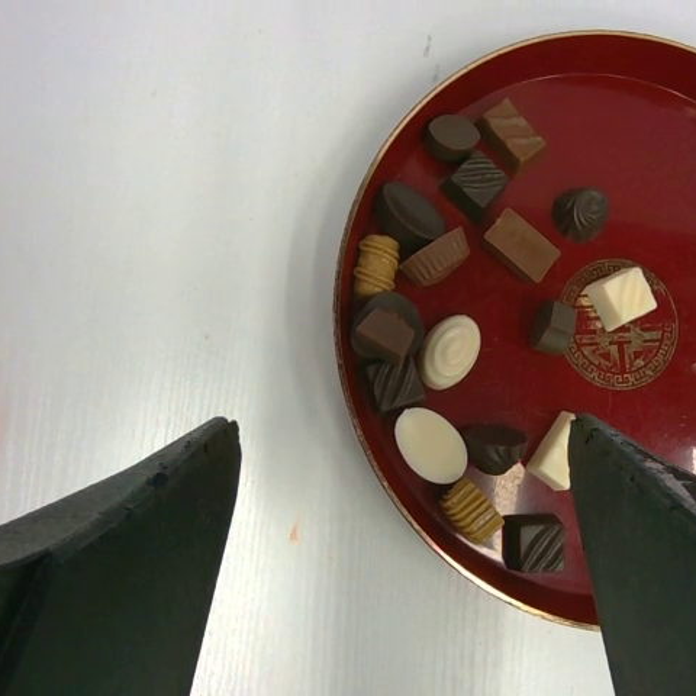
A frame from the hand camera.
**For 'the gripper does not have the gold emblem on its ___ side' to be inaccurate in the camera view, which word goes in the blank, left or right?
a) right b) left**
a

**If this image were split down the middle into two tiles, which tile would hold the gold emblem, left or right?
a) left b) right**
b

